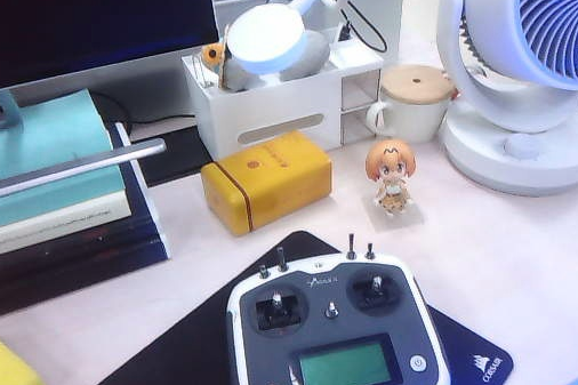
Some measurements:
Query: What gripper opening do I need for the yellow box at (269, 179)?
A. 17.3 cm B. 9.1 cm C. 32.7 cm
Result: B.
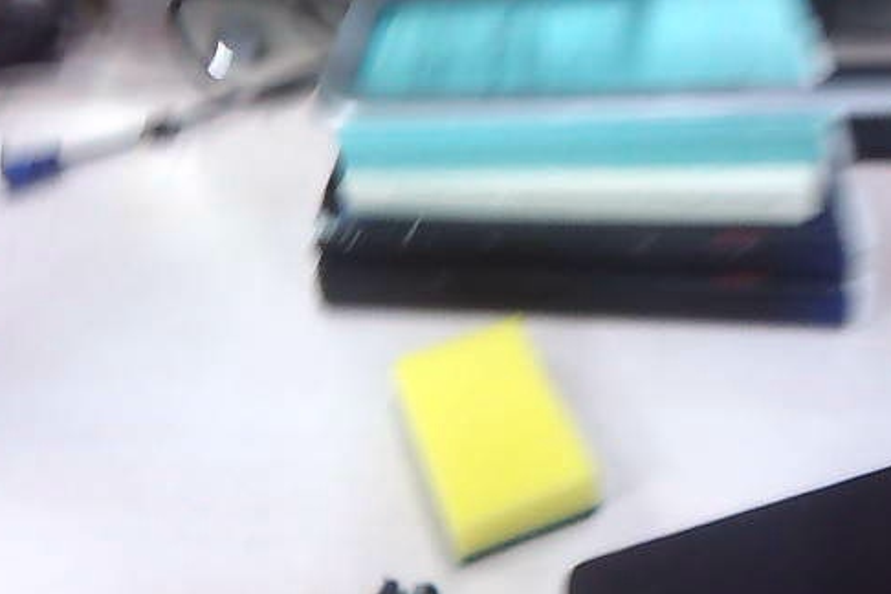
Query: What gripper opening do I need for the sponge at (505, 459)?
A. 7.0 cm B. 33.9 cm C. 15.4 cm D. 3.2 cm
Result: A.
